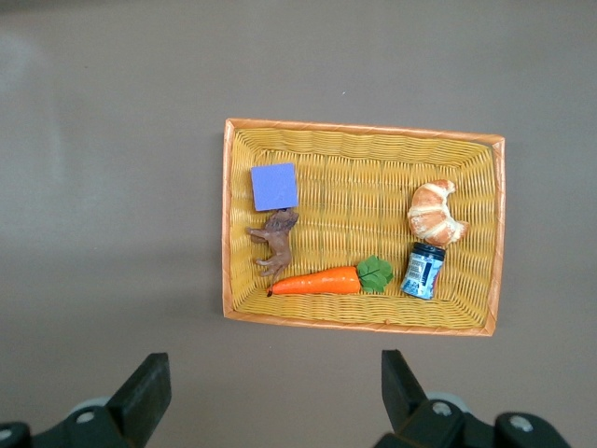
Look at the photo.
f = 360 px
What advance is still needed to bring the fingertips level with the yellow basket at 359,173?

40.5cm

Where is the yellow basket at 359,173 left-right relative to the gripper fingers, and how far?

right by 10.5cm

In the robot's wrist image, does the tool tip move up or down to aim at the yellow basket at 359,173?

up

